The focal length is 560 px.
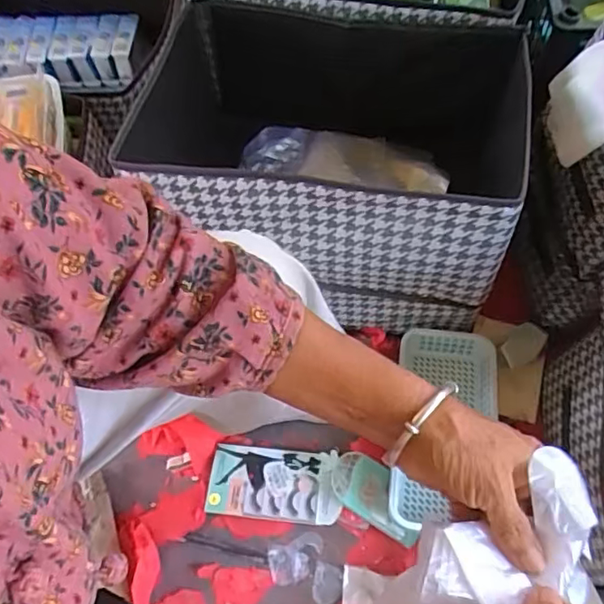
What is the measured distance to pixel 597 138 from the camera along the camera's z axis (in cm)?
60.3

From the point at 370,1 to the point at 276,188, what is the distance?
0.944 ft

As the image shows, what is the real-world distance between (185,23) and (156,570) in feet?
2.19

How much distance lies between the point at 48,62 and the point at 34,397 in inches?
35.06

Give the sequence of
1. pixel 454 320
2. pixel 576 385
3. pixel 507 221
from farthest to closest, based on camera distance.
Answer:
1. pixel 454 320
2. pixel 576 385
3. pixel 507 221

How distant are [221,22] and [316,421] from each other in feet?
1.78

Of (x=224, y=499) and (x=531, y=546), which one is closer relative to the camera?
(x=531, y=546)

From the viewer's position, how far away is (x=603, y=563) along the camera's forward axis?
569mm

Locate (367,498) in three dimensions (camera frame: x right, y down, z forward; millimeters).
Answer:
(85, 253, 721)

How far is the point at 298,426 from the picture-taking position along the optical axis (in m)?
0.81

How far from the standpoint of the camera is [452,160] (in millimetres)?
838

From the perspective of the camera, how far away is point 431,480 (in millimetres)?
327

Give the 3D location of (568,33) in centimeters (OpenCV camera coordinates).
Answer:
(37.4, -37.5, 77.8)

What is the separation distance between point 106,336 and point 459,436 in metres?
0.20

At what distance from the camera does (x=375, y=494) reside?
722 mm

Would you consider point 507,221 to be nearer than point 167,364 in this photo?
No

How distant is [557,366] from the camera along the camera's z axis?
0.77 metres

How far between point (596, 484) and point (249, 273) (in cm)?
48.4

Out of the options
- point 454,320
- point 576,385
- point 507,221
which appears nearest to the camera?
point 507,221

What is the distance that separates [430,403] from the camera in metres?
0.32

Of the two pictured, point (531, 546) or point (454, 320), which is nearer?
point (531, 546)

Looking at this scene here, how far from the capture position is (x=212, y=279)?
1.088 ft

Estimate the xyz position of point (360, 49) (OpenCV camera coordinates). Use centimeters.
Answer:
(7.4, -31.8, 71.1)
